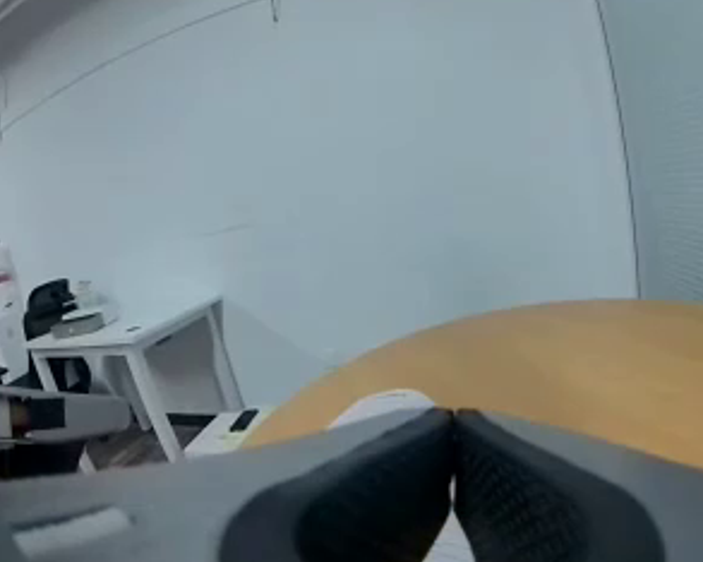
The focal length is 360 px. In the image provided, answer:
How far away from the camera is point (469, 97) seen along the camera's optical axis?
1.386 metres

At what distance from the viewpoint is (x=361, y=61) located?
1.494m

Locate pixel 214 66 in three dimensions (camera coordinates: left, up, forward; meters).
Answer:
(0.754, 1.061, 1.697)

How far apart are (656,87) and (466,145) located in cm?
81.4

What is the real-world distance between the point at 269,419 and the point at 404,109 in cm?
134.9

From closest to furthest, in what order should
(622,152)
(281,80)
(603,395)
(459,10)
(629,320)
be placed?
(603,395)
(629,320)
(622,152)
(459,10)
(281,80)

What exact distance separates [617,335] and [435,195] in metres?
1.081

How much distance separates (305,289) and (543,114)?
54.16 inches

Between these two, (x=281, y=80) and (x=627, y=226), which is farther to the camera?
(x=281, y=80)

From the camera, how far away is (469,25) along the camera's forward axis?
1315 mm

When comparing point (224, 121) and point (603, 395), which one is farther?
point (224, 121)

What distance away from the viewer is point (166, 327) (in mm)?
1589

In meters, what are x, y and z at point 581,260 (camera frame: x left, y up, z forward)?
(-1.008, 0.071, 1.382)

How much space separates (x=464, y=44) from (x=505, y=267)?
1036 millimetres

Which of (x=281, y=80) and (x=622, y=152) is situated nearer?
(x=622, y=152)

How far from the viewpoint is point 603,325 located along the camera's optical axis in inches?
24.47

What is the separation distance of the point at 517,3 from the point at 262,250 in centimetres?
169.0

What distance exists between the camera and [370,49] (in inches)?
57.88

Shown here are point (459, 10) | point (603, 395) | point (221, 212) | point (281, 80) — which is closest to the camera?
point (603, 395)

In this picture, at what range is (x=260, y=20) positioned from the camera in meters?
1.586

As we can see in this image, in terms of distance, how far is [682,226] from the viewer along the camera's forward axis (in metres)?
0.755

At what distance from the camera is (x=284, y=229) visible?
176.8 cm

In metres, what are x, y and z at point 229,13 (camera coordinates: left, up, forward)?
(0.713, 1.340, 1.621)
